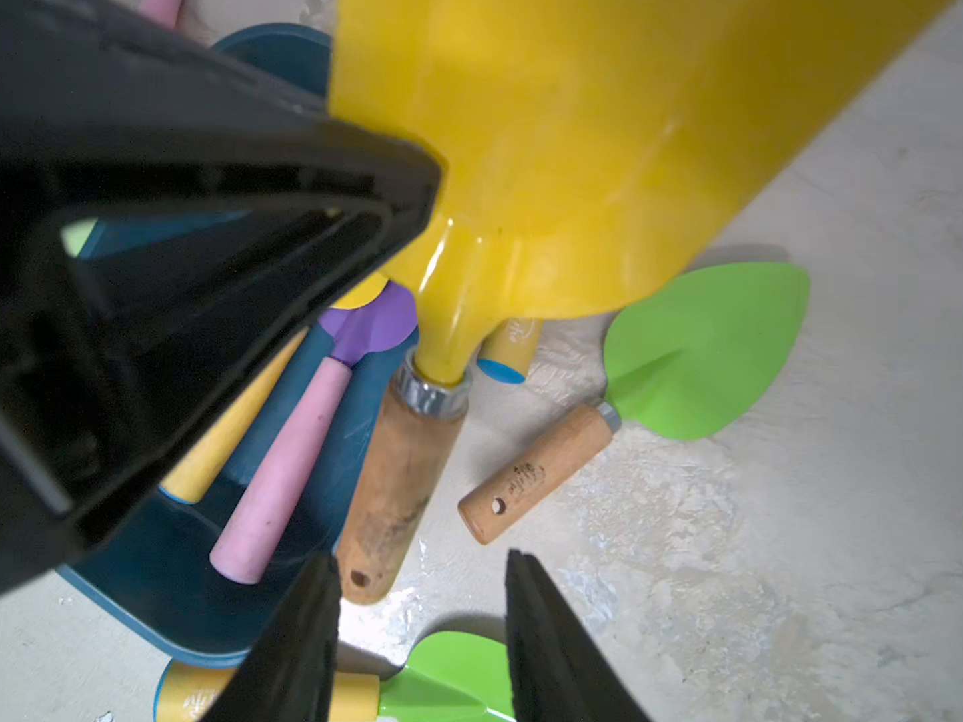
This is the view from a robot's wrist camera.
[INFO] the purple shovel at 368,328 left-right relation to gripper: left
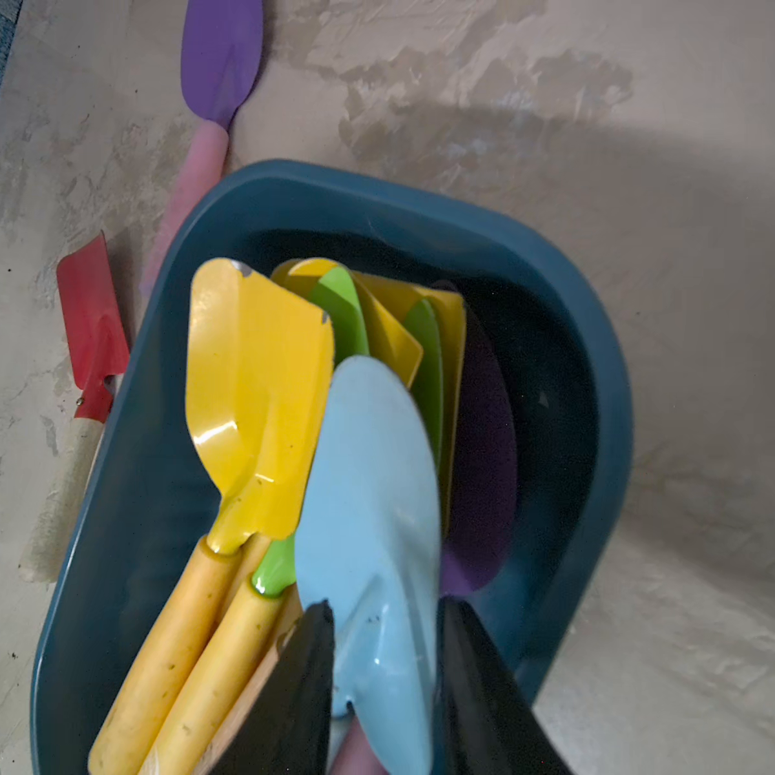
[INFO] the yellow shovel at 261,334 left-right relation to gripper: left
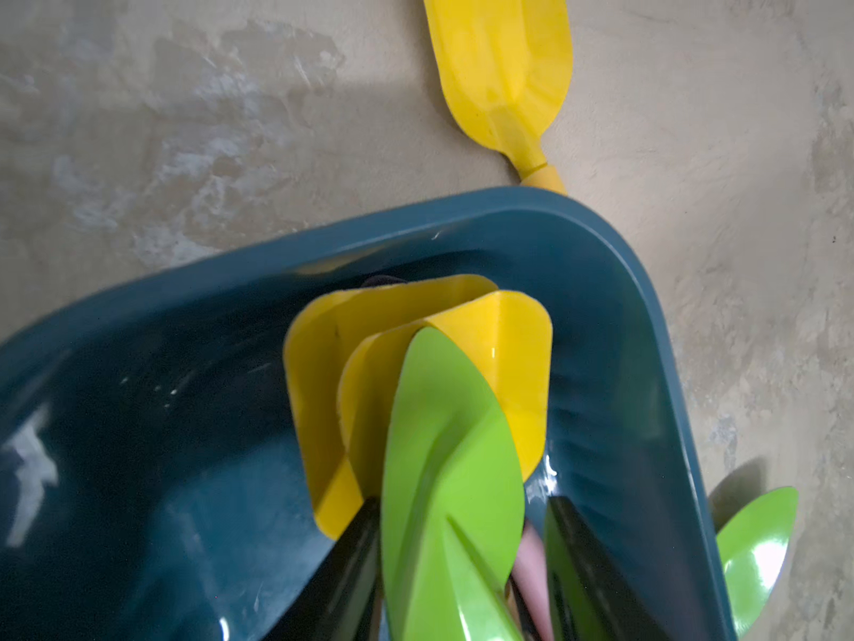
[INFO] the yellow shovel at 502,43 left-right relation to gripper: right
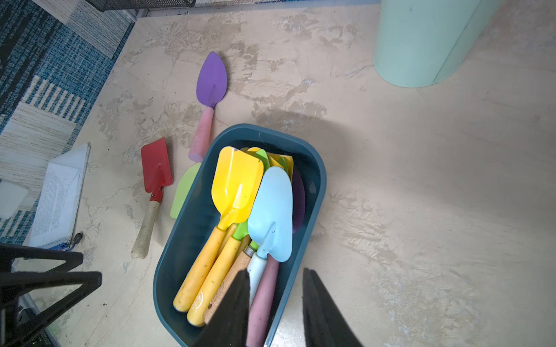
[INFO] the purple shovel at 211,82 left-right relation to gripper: left
